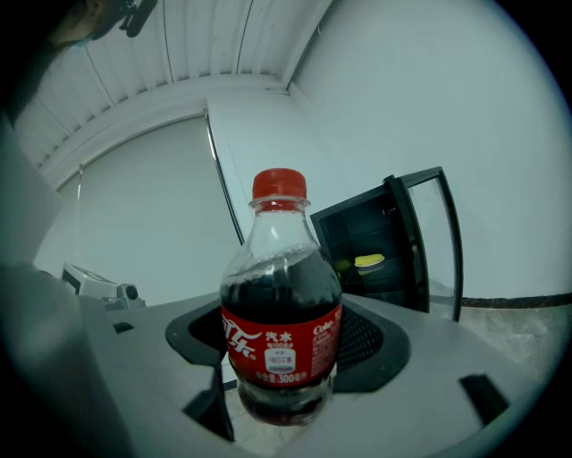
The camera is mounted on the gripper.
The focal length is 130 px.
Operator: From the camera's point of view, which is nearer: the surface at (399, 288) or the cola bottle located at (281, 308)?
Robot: the cola bottle located at (281, 308)
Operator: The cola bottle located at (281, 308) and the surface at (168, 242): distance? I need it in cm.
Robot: 120.5 centimeters
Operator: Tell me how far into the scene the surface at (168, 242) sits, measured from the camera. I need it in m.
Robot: 0.852 meters
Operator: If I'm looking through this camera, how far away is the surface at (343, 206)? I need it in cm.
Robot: 52.2 centimeters
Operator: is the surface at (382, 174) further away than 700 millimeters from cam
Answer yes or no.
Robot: yes
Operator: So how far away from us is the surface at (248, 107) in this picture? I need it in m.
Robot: 1.089 meters
